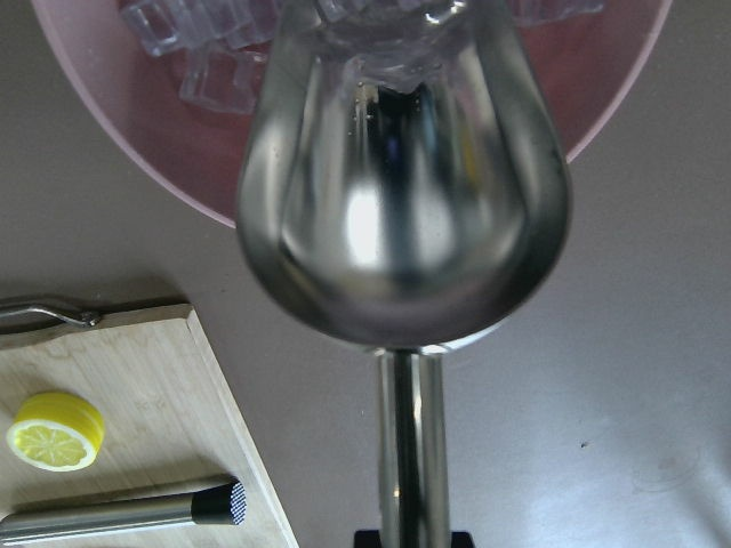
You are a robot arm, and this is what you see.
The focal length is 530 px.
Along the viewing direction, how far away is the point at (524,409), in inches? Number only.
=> 16.5
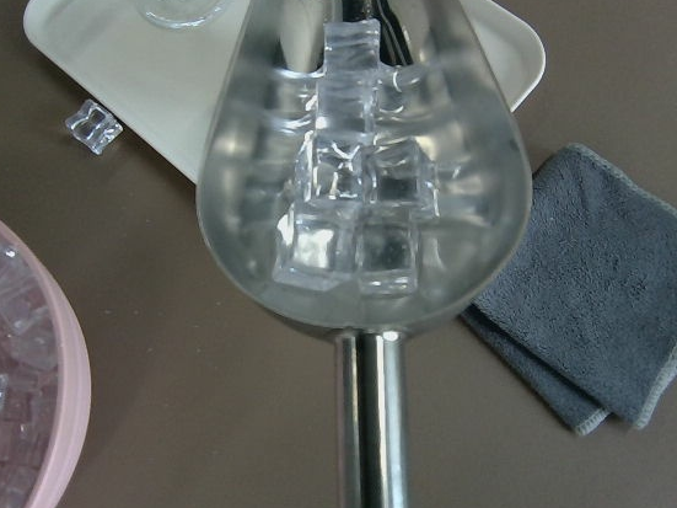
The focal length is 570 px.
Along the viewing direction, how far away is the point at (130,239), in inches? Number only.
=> 13.7
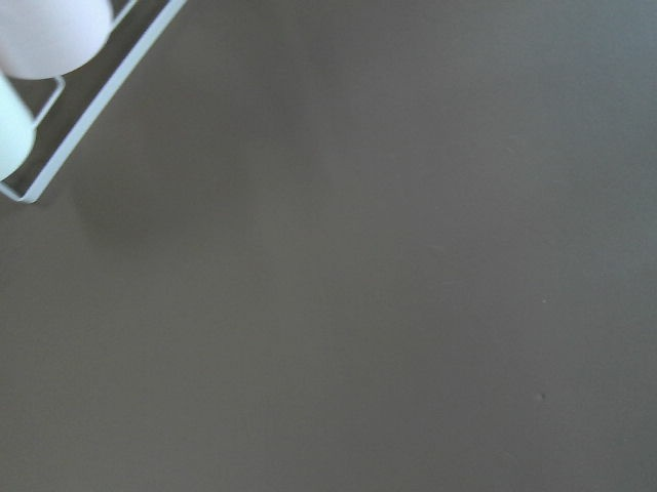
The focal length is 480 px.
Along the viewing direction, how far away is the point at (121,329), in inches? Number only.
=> 14.2
